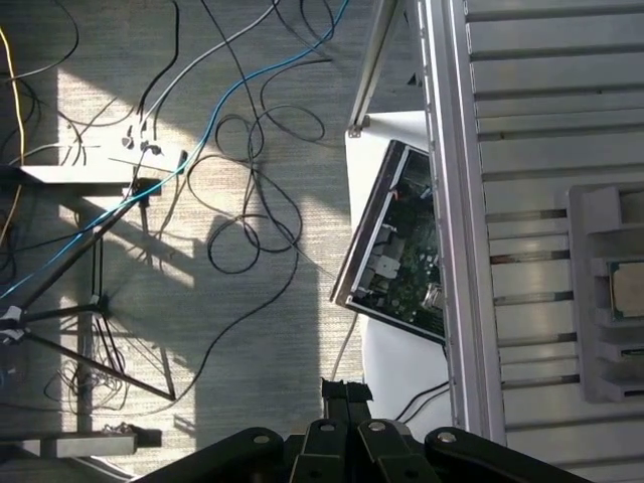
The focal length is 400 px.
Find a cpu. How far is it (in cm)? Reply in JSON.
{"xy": [631, 290], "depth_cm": 35.9}
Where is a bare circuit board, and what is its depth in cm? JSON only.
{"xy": [397, 262], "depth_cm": 100.0}
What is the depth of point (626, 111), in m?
0.389
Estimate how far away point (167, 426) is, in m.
1.181
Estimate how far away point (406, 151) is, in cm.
93.8
